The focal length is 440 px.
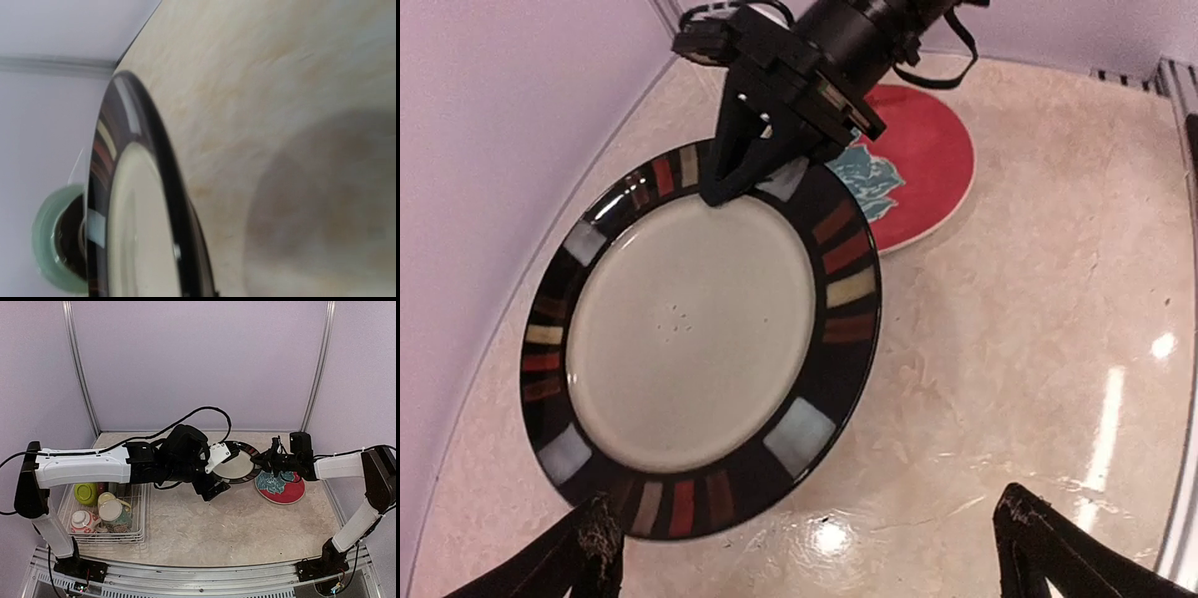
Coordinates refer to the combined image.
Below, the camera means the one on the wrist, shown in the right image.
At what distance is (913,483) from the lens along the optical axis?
0.273 m

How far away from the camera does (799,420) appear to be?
0.576ft

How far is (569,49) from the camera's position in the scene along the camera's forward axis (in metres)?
0.486

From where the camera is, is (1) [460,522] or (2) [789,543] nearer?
(2) [789,543]

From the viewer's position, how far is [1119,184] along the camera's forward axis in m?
0.316

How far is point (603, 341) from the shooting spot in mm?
239

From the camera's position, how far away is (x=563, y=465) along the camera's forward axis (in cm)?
20.2

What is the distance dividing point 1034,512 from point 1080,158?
0.382 metres

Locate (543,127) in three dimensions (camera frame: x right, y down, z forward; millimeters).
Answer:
(-347, -232, 493)

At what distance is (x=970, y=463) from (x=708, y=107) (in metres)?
0.499

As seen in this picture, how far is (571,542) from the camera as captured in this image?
7.1 cm

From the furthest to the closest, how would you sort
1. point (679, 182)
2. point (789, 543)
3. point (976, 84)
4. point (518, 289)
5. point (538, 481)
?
1. point (518, 289)
2. point (976, 84)
3. point (538, 481)
4. point (789, 543)
5. point (679, 182)

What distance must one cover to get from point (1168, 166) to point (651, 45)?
2.405ft

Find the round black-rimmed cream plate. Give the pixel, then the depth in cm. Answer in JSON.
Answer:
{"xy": [693, 337], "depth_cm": 22.5}

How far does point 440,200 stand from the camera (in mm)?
390

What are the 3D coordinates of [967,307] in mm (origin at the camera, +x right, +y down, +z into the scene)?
(126, 5, 315)

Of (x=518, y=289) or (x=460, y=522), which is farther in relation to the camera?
(x=518, y=289)

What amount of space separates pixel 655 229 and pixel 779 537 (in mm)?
226
